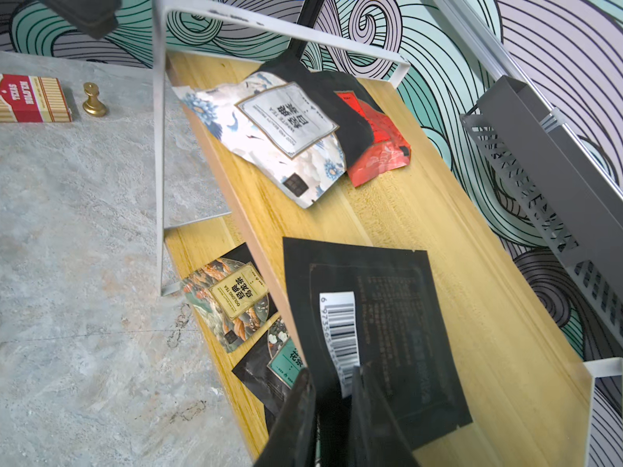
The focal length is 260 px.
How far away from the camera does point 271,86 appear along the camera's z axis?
141 millimetres

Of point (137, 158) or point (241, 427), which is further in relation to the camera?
point (137, 158)

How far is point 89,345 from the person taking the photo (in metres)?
0.335

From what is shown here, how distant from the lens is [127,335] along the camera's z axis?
1.162ft

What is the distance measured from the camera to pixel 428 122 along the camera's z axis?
1.664 ft

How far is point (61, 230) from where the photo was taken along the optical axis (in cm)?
37.3

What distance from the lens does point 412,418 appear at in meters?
0.102

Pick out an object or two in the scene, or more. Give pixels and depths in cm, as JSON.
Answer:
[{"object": "white barcode sticker", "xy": [341, 333], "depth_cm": 10.0}]

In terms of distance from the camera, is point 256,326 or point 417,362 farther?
point 256,326

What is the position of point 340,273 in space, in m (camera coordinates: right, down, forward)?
(0.014, 0.016, 0.115)

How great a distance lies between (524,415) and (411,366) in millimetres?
86

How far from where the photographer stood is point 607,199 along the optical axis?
305 millimetres

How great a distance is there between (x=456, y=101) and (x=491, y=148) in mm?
207

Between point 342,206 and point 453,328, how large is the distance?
0.285 ft

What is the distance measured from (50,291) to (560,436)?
501mm

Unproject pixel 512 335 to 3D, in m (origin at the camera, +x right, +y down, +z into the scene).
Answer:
(0.129, 0.061, 0.160)

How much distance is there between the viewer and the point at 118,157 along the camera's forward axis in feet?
1.471

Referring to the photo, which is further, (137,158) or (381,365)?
(137,158)
